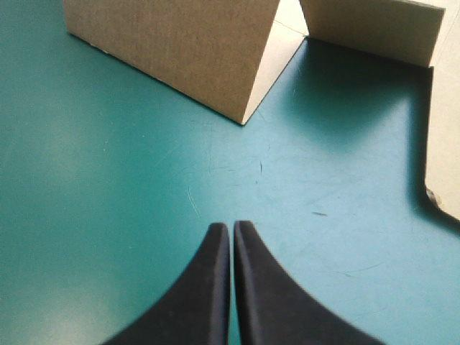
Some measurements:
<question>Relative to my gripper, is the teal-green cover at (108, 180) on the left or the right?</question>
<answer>left</answer>
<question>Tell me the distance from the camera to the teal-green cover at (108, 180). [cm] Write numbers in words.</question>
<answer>twenty-five centimetres</answer>
